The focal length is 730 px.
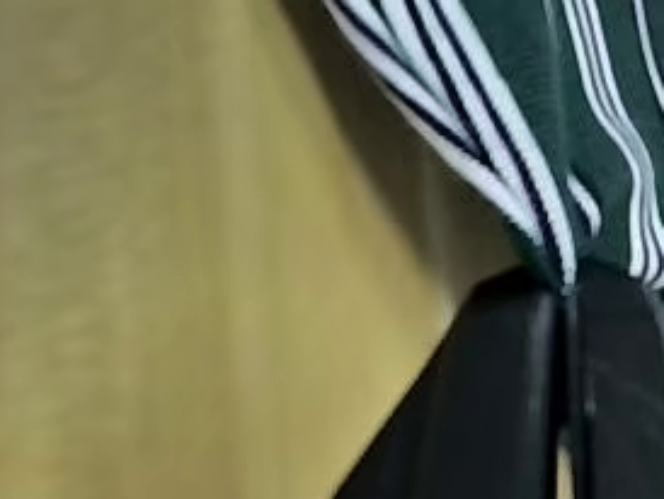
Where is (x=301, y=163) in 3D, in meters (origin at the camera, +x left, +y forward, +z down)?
(0.004, 0.121, -0.014)

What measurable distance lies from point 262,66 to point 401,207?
0.032m

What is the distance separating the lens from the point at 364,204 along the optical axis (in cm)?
12.4

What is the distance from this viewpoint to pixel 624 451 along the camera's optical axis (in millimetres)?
58

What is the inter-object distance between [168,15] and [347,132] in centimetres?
3.1

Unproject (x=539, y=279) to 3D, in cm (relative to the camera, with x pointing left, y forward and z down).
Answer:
(-2.3, 7.9, 0.3)

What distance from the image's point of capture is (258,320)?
11.6 centimetres

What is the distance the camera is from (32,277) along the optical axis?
0.106 meters

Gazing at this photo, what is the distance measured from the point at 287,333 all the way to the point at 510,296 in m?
0.048

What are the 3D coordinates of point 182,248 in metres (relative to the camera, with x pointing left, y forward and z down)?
(0.021, 0.113, 0.000)

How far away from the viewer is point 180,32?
11.6 centimetres

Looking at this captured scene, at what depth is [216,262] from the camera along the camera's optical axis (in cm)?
11.4

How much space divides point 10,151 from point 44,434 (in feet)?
0.120

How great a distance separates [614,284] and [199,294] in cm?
6.1

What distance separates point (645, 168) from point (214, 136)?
0.089 m

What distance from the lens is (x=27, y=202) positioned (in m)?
0.106

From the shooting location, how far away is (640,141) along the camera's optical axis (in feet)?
0.488

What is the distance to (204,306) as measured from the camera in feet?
0.371
